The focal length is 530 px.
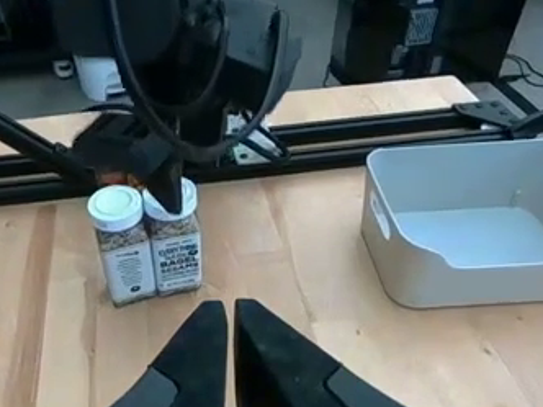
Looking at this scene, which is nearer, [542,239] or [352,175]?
[542,239]

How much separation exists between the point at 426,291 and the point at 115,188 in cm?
27.7

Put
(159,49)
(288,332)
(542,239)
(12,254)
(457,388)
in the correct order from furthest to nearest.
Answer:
(542,239) > (12,254) > (457,388) > (159,49) > (288,332)

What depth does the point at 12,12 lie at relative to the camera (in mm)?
2406

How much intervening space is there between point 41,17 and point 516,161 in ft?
8.069

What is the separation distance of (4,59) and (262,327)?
279.7cm

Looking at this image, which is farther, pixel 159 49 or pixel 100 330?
pixel 100 330

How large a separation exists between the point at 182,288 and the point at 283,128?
0.901 ft

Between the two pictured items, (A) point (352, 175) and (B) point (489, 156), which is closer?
(B) point (489, 156)

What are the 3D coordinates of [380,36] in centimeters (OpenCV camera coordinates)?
(42.6, -67.7, 230.2)

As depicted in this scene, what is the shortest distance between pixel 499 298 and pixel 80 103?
2165 millimetres

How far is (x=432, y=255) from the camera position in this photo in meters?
0.446

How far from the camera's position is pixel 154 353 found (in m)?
0.431

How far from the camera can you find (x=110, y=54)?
24.9 cm

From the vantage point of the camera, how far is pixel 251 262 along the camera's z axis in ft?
1.711

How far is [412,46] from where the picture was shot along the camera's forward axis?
2.255m

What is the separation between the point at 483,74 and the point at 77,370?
2.566 metres

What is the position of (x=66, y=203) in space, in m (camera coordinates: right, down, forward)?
(-0.232, -0.001, 0.572)

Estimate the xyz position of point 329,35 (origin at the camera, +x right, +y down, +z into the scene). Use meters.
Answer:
(0.301, -0.928, 3.073)

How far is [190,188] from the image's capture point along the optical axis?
0.438m

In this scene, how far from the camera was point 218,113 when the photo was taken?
35.2 centimetres

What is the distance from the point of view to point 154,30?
0.808ft

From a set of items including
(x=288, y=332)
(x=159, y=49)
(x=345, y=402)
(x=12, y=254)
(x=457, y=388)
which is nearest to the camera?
(x=345, y=402)
